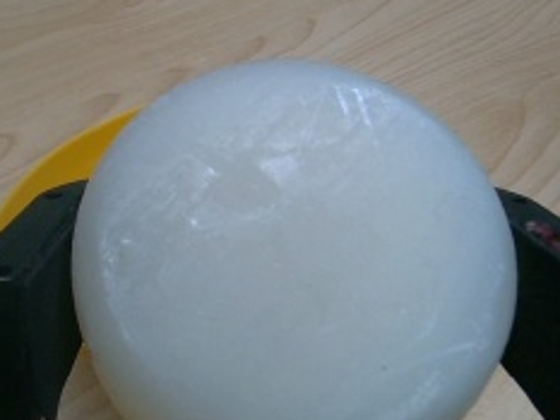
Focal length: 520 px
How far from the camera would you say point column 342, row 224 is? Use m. From the lens, point column 342, row 224 is about 0.068 m away.
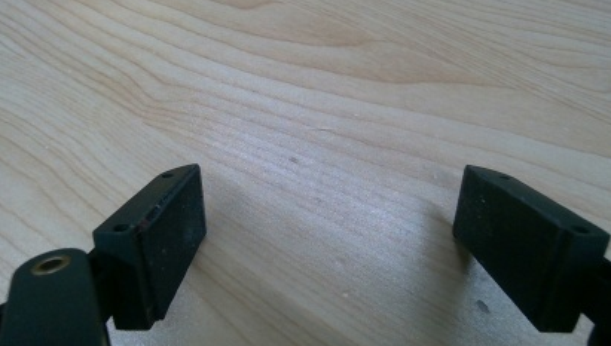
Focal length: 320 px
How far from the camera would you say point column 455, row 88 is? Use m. From the lens, point column 455, row 88 is about 0.129 m away.
